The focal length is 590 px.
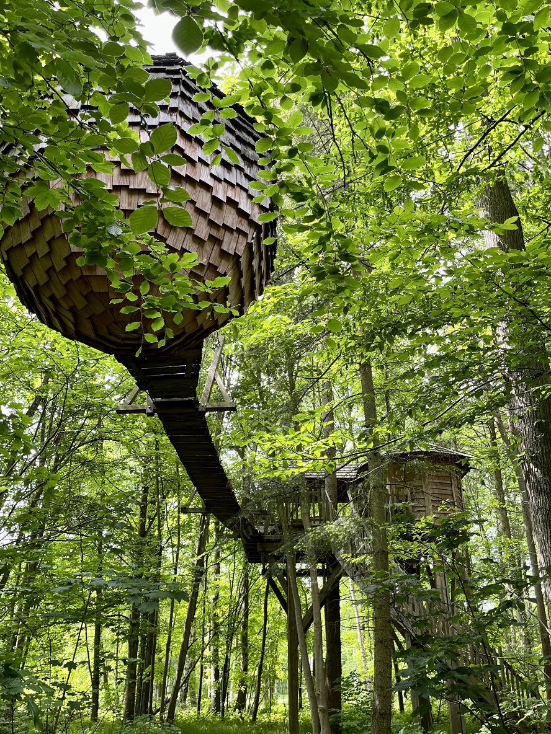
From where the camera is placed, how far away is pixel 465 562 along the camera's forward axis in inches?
142

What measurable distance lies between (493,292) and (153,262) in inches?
108

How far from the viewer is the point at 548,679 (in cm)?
315

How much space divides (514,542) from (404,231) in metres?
10.8

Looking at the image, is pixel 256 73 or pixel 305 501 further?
pixel 305 501

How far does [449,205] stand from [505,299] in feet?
3.43

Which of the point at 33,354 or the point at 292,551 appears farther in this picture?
the point at 292,551

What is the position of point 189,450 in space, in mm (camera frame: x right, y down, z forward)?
(-619, 598, 4227)

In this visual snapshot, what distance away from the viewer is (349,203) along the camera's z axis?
14.6 feet

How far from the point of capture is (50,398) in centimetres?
746

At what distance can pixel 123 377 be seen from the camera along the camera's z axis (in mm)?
7749

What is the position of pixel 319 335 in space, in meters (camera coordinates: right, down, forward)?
(0.58, -0.42, 7.77)

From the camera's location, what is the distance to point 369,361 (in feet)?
20.6

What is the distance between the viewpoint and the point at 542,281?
3.55 m

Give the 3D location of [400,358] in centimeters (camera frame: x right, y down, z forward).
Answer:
(82, -6, 386)

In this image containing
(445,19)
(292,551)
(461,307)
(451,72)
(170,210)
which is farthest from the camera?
(292,551)

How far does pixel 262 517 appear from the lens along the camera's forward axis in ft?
37.9

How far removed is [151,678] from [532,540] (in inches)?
292

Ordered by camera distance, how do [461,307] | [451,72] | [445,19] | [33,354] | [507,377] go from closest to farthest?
[445,19]
[451,72]
[461,307]
[507,377]
[33,354]

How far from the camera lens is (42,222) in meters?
0.98

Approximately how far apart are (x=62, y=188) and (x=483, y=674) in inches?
117

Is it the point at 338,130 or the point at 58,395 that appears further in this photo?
the point at 58,395

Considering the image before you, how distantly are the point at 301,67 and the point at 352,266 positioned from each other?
882 millimetres
